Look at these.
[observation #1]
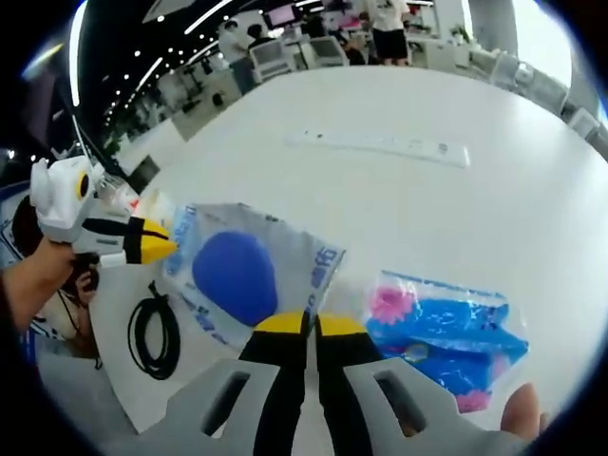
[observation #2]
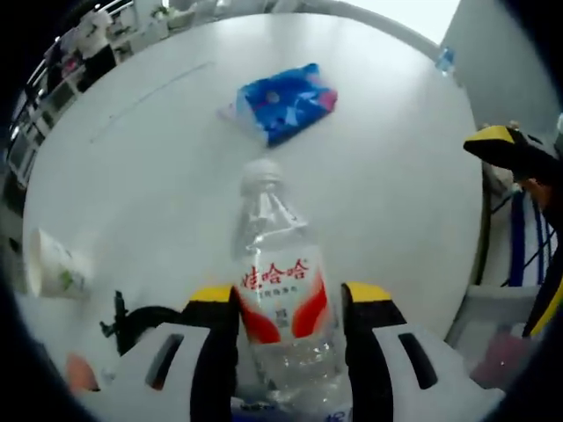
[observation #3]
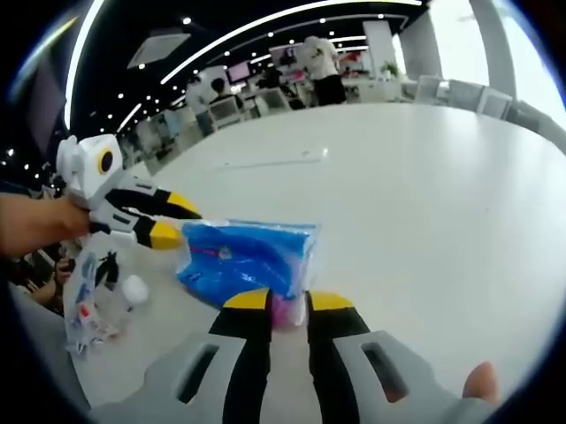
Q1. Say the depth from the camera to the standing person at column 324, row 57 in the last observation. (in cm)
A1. 180.7

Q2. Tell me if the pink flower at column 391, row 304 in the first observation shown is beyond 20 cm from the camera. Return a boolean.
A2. False

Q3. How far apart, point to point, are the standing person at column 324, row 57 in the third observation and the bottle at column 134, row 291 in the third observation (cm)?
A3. 271.0

